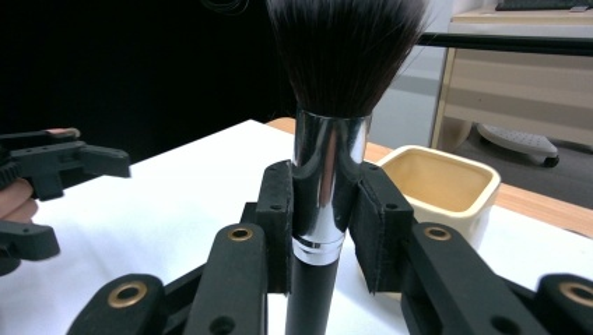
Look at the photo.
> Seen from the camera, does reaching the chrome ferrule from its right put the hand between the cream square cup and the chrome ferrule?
Yes
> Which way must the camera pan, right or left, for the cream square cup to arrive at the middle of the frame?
Right
